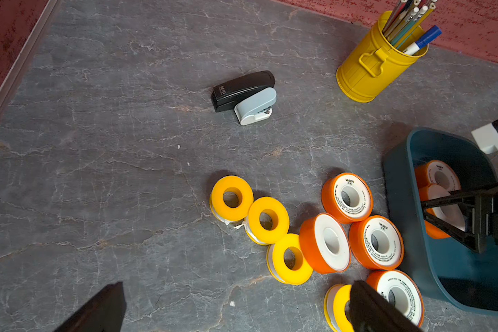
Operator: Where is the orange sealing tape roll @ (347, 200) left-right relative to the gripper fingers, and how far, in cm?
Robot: 18.2 to the right
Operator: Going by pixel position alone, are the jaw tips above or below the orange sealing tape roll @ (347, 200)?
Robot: below
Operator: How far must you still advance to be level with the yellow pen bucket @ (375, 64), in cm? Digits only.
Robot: 35.2
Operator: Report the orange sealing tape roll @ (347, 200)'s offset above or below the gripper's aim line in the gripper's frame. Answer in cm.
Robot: 13.6 down
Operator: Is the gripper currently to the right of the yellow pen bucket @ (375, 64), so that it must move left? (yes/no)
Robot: no
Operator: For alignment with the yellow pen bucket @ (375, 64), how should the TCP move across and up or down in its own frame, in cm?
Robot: 23.3 to the right and 4.8 up
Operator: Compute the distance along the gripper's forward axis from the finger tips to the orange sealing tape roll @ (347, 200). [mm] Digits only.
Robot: 250
